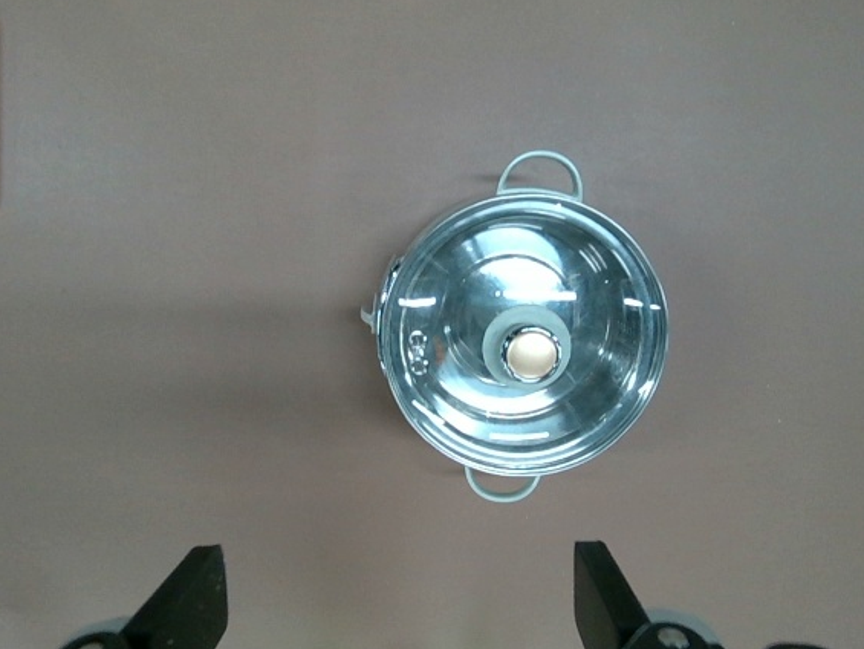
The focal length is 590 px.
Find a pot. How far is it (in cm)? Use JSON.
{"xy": [525, 348], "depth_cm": 44.9}
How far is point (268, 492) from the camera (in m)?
0.668
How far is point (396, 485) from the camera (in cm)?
66.5
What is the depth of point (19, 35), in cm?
58.4
